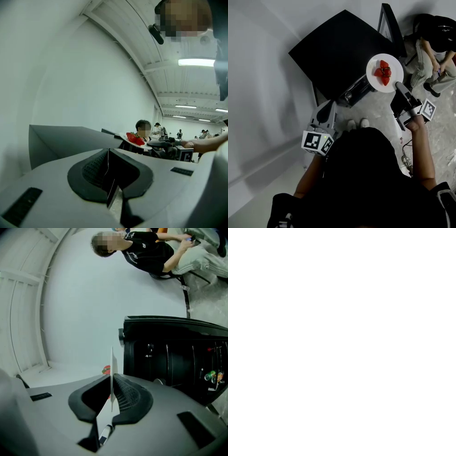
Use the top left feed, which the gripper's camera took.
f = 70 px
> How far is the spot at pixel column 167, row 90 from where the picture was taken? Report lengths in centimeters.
257 cm.
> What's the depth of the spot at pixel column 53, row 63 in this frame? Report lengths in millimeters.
470 mm.
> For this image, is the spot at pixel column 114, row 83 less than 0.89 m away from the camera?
No.
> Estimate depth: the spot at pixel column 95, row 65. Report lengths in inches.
34 in.
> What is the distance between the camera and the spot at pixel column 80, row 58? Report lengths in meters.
0.69 m.
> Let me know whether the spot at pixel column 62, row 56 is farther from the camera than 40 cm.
Yes.
